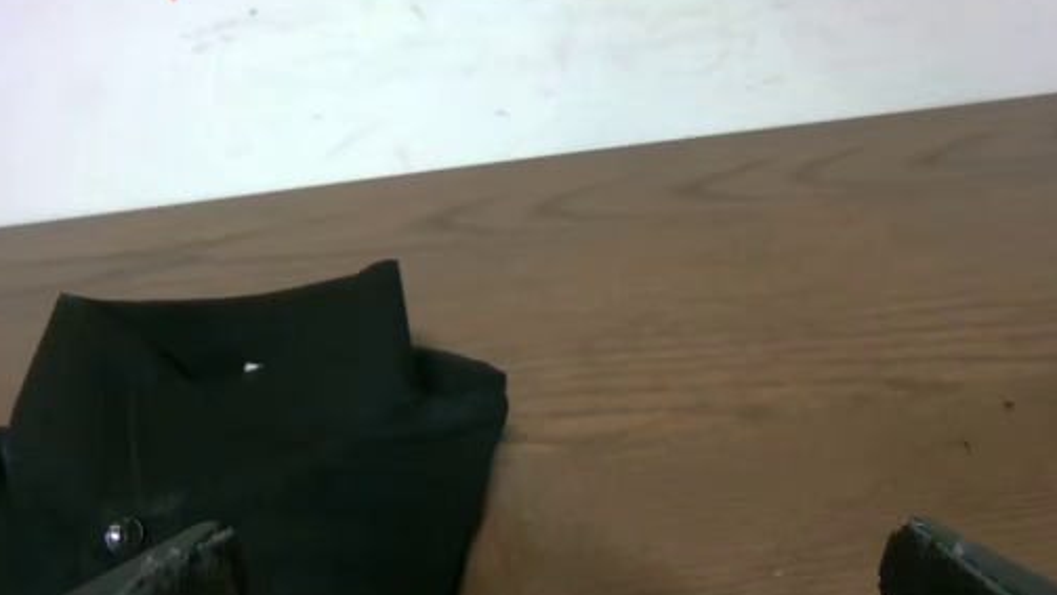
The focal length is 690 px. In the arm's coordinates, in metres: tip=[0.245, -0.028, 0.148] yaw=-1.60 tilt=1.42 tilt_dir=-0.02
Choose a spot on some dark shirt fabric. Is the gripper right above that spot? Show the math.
Dark shirt fabric: pixel (324, 448)
Spot straight below the gripper: below the picture
Gap right in the picture ≈ -0.099 m
Gap up in the picture ≈ 0.126 m
Picture right, in the arm's axes = (cos(yaw), sin(yaw)) = (cos(-1.60), sin(-1.60)) = (-0.029, -1.000)
Picture up, in the arm's axes = (-sin(yaw), cos(yaw)) = (1.000, -0.029)
Move = gap right × picture right + gap up × picture up = -0.099 × (-0.029, -1.000) + 0.126 × (1.000, -0.029) = (0.129, 0.095) m
Target = tip + move = (0.245, -0.028) + (0.129, 0.095) = (0.374, 0.067) m
Length of the move = √(0.129² + 0.095²) = 0.160 m
Lined up (within 0.02 m)? 0.160 ≥ 0.02, so no
